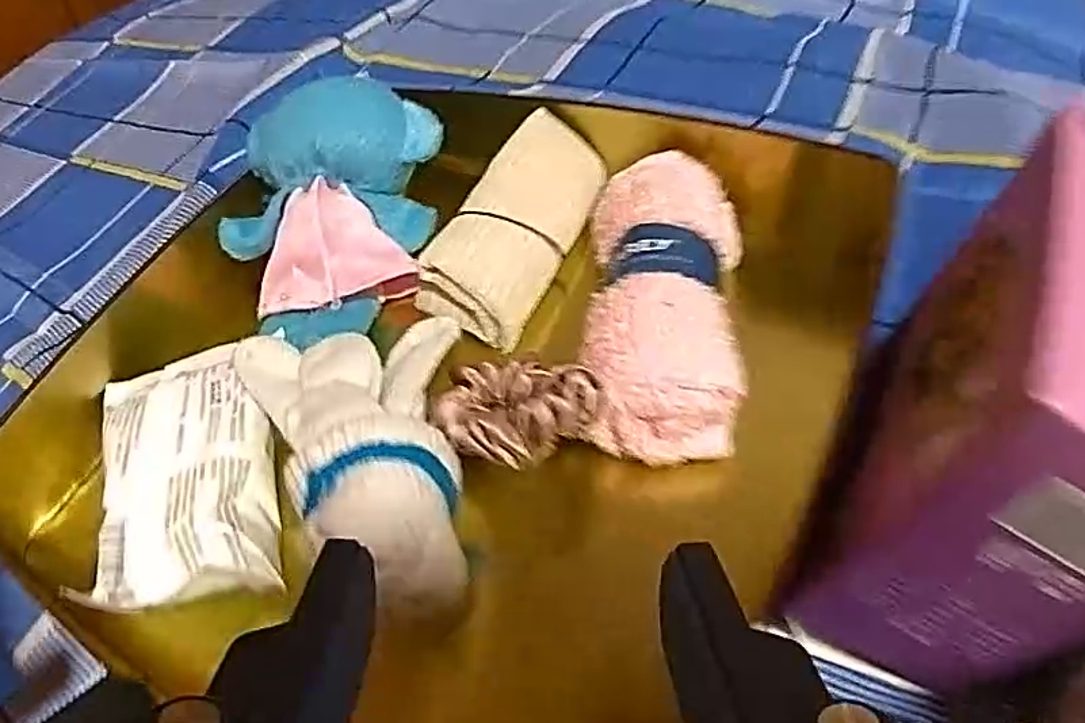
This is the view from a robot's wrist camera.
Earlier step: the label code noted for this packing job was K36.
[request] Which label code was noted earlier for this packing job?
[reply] The label code noted earlier was K36.
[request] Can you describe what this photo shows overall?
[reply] Several soft items lie on a shiny gold surface that rests on a blue and grey checked cloth. They include a blue plush toy in pink clothing, a white knitted item with a blue stripe, a folded beige cloth, a fluffy pink bundle with a dark band, a shiny scrunchie and a white printed packet. Two dark gripper fingers reach in from the bottom, and a pink and purple object stands on the right.
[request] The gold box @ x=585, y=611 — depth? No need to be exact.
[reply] It's 0.24m away.
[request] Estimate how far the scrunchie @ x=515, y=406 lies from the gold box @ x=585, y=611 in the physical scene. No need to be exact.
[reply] Roughly 0.07m in a straight line.
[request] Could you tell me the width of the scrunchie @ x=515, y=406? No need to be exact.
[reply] About 0.03m.
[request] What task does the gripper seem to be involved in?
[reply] It seems to be picking up or arranging small soft items on a gold surface.
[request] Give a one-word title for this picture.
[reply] Softies
